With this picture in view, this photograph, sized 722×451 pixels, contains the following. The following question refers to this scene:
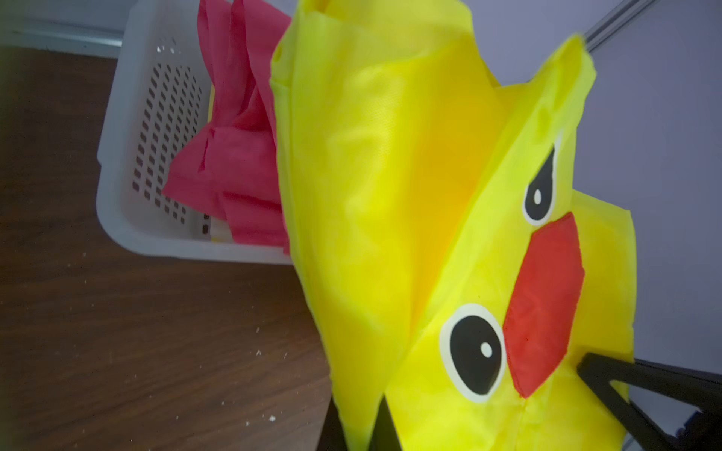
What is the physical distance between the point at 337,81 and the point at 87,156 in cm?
33.3

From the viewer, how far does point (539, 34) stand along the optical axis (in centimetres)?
49.4

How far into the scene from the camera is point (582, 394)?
0.538 ft

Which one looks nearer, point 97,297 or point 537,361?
point 537,361

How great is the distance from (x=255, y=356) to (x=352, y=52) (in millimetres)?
286

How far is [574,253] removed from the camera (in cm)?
17.0

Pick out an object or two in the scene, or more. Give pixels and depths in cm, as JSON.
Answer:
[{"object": "white perforated basket", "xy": [129, 164], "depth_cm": 19.0}, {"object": "pink folded garment", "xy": [234, 155], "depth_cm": 21.2}]

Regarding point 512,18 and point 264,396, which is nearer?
point 264,396

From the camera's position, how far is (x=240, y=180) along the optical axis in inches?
8.47

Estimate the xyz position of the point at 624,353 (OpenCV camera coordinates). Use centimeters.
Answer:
(16.9, 6.7, 16.2)

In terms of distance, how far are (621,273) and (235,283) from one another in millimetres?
342

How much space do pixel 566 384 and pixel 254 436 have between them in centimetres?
28.3

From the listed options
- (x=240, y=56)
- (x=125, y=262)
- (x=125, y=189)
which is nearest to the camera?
(x=125, y=189)

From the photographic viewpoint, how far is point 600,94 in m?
0.54

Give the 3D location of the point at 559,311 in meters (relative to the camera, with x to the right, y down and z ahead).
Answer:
(0.128, 0.042, 0.163)

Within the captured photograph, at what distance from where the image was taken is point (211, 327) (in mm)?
269

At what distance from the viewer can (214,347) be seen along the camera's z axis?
266mm

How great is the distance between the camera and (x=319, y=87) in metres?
0.08
